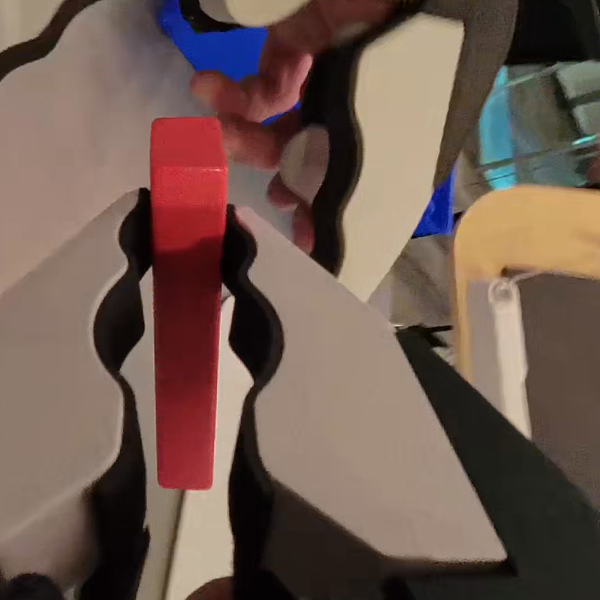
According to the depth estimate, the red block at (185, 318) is 13.2 cm from the camera.
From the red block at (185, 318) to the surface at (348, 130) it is 6.3 cm.
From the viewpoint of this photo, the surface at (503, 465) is 8.1 cm away.
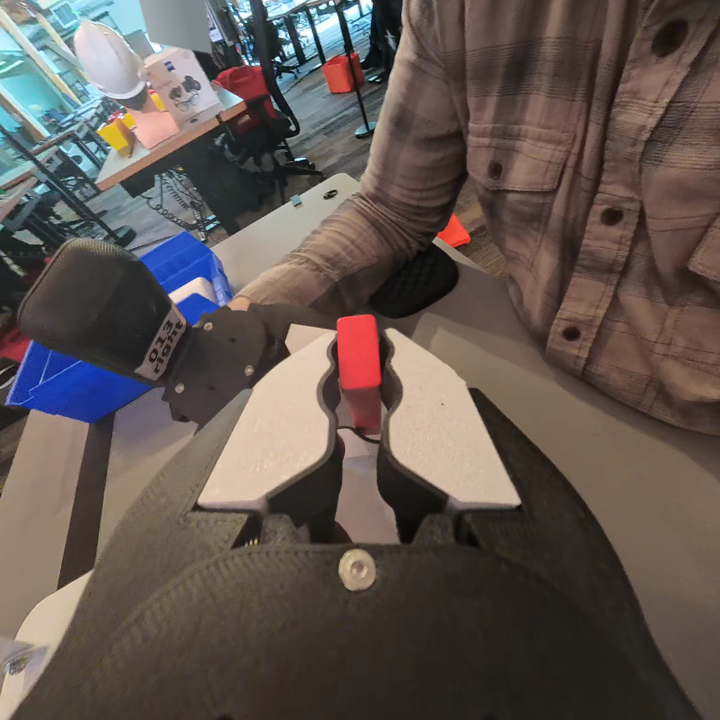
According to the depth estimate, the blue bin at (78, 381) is 40.5 cm from the camera.
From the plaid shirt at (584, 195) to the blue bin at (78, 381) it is 58.8 cm.
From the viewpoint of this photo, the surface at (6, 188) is 280.2 cm away.
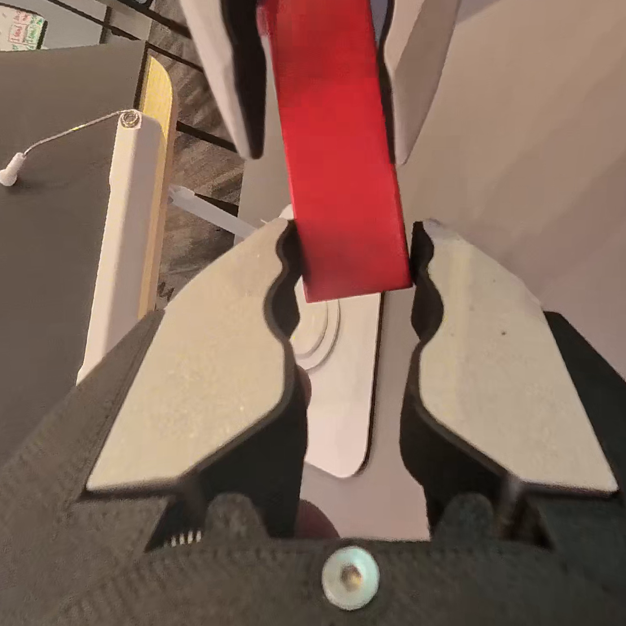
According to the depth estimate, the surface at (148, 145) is 28.1 cm from the camera.
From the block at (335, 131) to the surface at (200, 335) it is 6.4 cm.
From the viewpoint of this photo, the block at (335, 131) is 11.6 cm away.
